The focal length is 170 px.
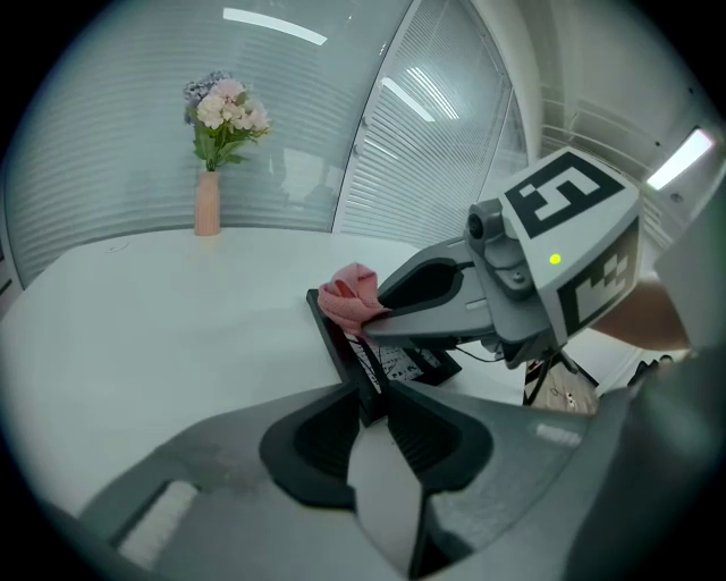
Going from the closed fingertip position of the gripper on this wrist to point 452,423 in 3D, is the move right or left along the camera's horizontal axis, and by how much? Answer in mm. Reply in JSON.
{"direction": "right", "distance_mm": 24}

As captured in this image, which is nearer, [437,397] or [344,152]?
[437,397]

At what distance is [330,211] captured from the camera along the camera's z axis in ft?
1.726

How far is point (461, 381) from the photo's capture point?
15.8 cm

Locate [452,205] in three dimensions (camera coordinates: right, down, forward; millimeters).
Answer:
(523, -526, 914)

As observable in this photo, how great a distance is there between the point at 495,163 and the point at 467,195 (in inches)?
20.45

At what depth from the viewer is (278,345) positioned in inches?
5.27

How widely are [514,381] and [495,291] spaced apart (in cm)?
19.9

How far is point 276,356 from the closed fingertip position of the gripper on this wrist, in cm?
8.2

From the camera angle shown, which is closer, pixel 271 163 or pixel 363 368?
pixel 363 368

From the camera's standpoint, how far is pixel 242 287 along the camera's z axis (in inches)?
7.13

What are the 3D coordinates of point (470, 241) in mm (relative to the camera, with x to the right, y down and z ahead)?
(78, -39, 115)

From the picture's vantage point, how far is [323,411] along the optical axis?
0.066m

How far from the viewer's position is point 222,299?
15.4cm

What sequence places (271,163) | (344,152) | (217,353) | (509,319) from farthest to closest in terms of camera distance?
(344,152), (271,163), (217,353), (509,319)

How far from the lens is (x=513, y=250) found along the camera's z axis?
8.0 centimetres

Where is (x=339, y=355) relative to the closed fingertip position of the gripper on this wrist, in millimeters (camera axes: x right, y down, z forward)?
(-29, -3, 21)

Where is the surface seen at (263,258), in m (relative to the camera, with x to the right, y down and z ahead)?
(-0.172, -0.058, 0.261)

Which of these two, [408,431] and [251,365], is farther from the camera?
[251,365]

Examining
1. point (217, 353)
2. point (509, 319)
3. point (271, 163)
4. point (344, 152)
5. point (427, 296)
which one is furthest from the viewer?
point (344, 152)

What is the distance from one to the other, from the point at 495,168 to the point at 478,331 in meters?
1.720

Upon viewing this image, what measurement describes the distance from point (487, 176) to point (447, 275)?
150.5 cm

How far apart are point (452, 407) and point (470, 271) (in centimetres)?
8.7

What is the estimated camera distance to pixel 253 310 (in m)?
0.158

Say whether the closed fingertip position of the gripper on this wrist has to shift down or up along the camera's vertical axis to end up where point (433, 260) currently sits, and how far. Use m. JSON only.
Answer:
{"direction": "up", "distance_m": 0.080}

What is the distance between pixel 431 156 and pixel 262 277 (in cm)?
83.9

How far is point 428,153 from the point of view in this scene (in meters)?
0.604
